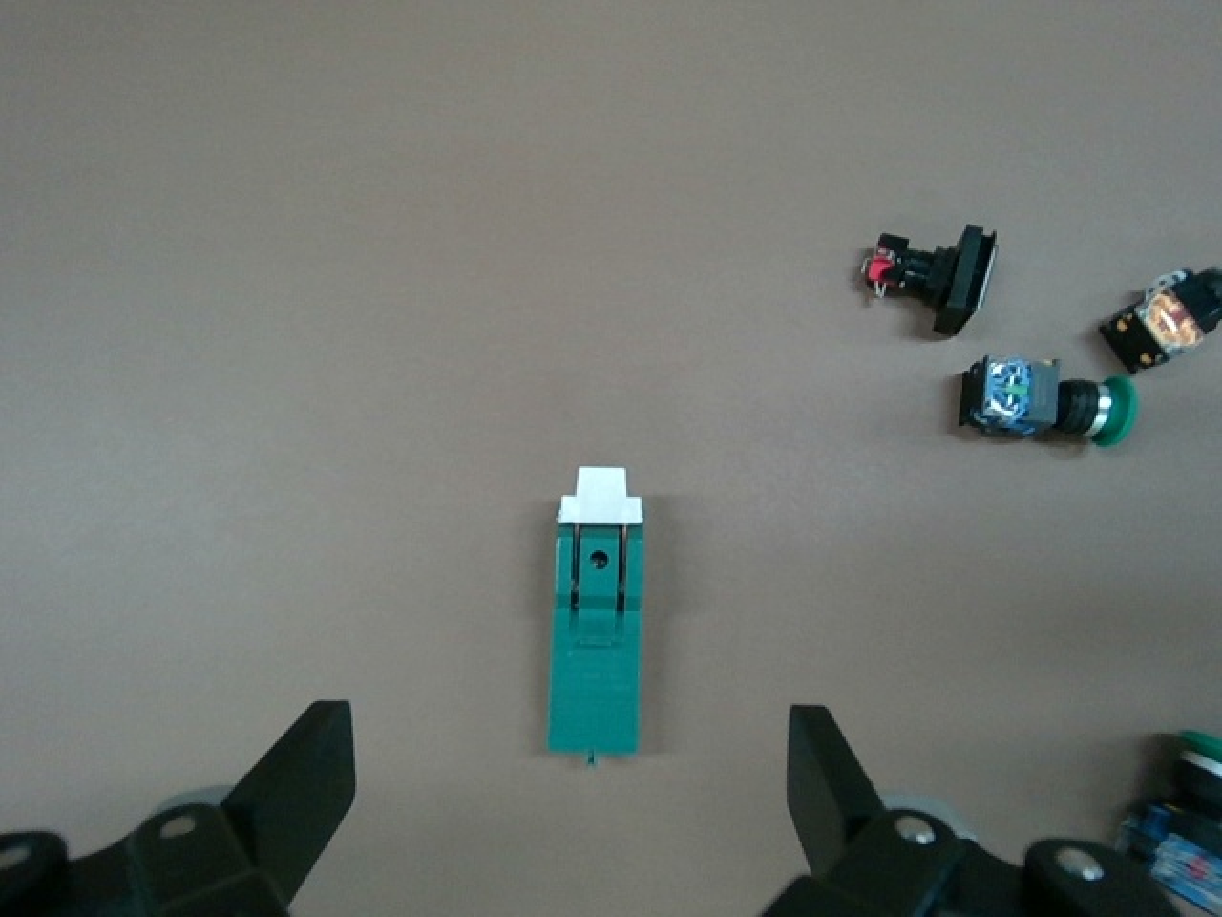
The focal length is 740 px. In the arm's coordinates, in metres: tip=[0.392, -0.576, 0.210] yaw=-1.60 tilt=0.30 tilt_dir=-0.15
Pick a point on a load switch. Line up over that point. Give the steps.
Load switch: at (598, 631)
Spot straight below the gripper: (584, 681)
Gap right in the picture ≈ 0.007 m
Gap up in the picture ≈ 0.023 m
Picture right, in the arm's axes = (cos(yaw), sin(yaw)) = (cos(-1.60), sin(-1.60)) = (-0.029, -1.000)
Picture up, in the arm's axes = (-sin(yaw), cos(yaw)) = (1.000, -0.029)
Move = gap right × picture right + gap up × picture up = 0.007 × (-0.029, -1.000) + 0.023 × (1.000, -0.029) = (0.023, -0.008) m
Goal = tip + move = (0.392, -0.576) + (0.023, -0.008) = (0.415, -0.584) m
Distance to move = √(0.023² + (-0.008)²) = 0.024 m
Lined up already (within 0.02 m)? 0.024 ≥ 0.02, so no
